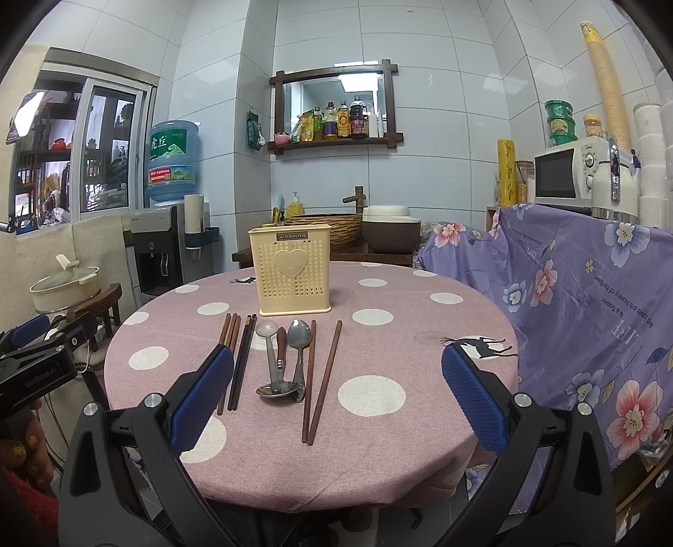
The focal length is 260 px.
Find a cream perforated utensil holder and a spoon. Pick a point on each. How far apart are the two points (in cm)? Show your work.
Cream perforated utensil holder: pixel (290, 257), depth ≈ 43.2 cm
Spoon: pixel (300, 331), depth ≈ 35.8 cm
Difference across the image ≈ 11.2 cm
Depth difference = 43.2 - 35.8 = 7.4 cm
Total distance = √(difference across the image² + depth difference²) = √(11.2² + 7.4²) = 13.4 cm
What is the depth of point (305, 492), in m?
0.136
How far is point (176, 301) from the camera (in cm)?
51.9
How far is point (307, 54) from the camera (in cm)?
120.2
